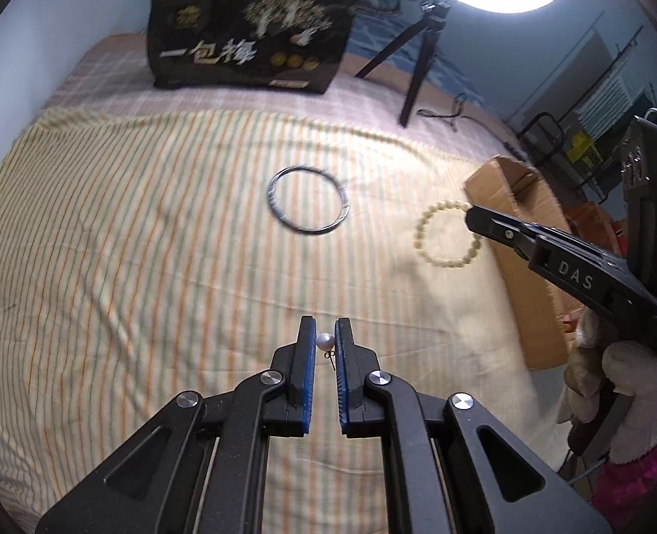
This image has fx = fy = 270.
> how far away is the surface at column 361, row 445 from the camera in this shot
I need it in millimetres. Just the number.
162
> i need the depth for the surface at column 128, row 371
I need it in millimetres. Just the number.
129
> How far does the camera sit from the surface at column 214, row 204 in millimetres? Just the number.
193
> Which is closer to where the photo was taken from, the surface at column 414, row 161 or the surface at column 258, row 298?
surface at column 258, row 298
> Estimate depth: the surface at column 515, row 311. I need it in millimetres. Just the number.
253
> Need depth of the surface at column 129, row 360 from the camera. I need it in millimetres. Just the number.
131
